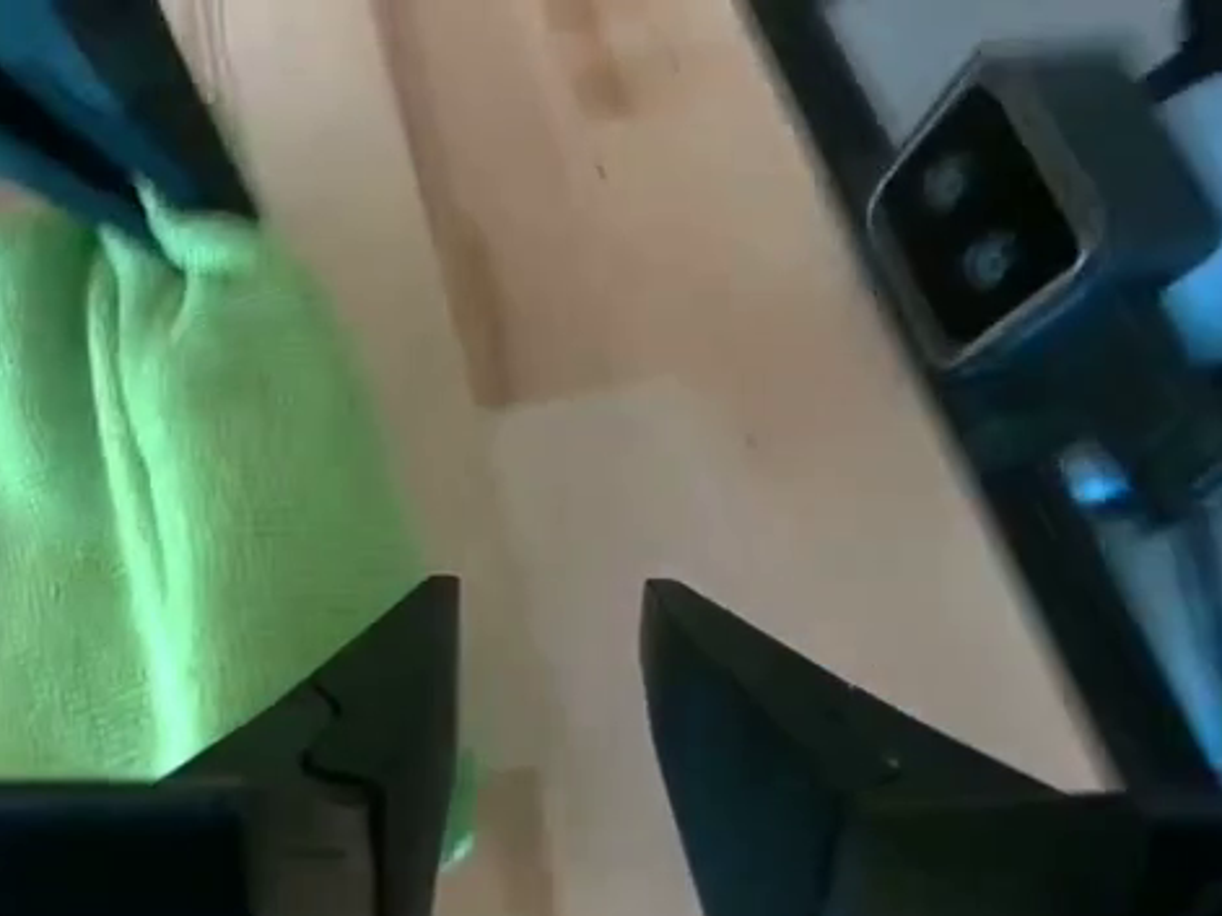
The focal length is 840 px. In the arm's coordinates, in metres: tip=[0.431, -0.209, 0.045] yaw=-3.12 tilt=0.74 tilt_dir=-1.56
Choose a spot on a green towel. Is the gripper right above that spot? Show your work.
Green towel: at (29, 530)
Spot straight below the gripper: (541, 685)
Error right in the picture ~ -0.098 m
Error up in the picture ~ 0.028 m
Picture right, in the arm's axes = (cos(yaw), sin(yaw)) = (cos(-3.12), sin(-3.12)) = (-1.000, -0.022)
Picture up, in the arm's axes = (-sin(yaw), cos(yaw)) = (0.022, -1.000)
Move = error right * picture right + error up * picture up = -0.098 * (-1.000, -0.022) + 0.028 * (0.022, -1.000) = (0.099, -0.026) m
Goal = tip + move = (0.431, -0.209) + (0.099, -0.026) = (0.530, -0.235) m
Length of the move = sqrt(0.099**2 + (-0.026)**2) = 0.102 m
Lined up (within 0.02 m)? 0.102 >= 0.02, so no
